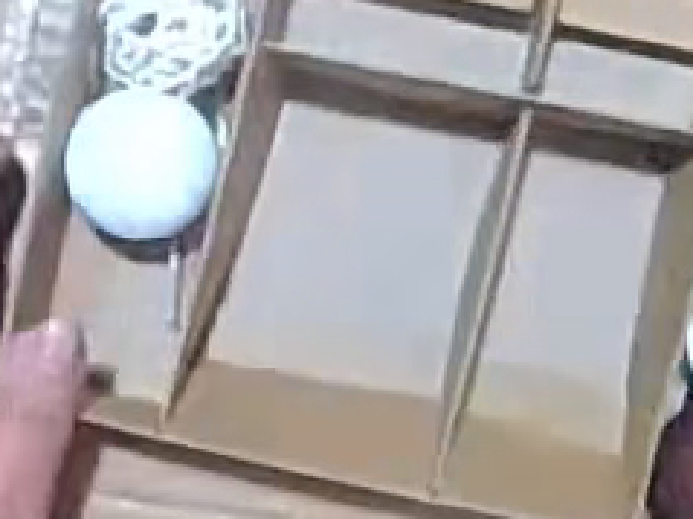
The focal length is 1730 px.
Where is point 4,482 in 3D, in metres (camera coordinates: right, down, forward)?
(-0.082, 0.054, 0.413)

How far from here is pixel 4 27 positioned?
471mm

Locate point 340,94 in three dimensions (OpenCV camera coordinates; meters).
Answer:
(-0.002, -0.043, 0.454)

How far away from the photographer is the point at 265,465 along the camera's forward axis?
43.2 cm

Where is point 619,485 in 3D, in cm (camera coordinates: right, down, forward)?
(6.8, 5.7, 44.0)

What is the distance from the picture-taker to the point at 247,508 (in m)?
0.467

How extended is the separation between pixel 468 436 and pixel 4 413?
0.118m

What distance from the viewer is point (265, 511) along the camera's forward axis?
0.467m

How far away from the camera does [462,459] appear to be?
44.1 cm

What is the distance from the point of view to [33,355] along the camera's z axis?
41.3 centimetres

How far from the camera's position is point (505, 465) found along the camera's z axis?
441mm

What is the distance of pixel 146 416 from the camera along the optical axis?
430mm

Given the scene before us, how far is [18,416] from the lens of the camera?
0.414 metres
